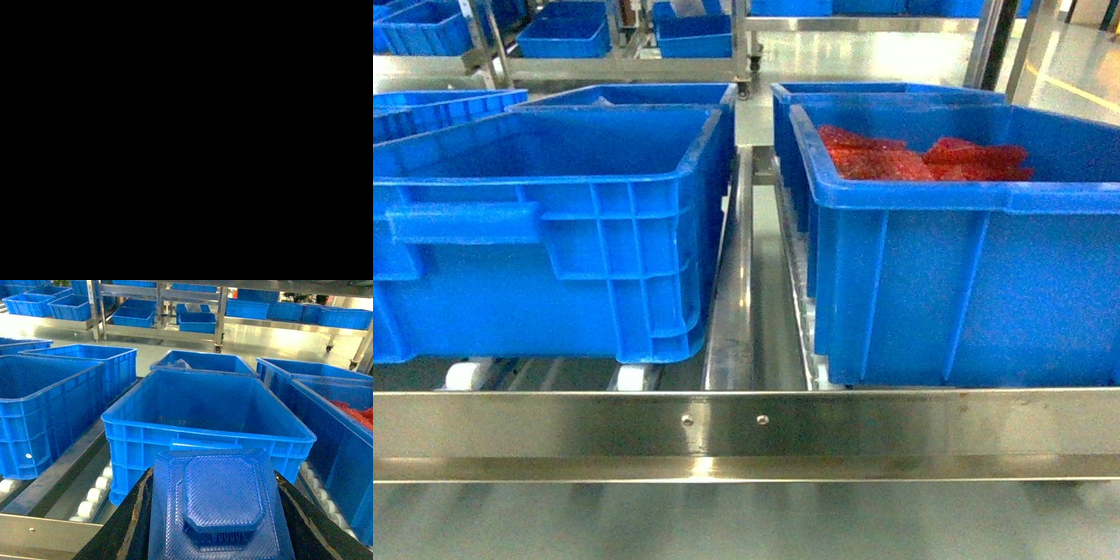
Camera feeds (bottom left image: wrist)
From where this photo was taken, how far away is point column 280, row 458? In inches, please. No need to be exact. 14
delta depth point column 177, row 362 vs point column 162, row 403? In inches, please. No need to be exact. 9
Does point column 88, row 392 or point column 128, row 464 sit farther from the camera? point column 88, row 392
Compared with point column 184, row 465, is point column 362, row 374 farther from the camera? yes
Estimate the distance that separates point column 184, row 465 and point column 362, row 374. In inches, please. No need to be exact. 43
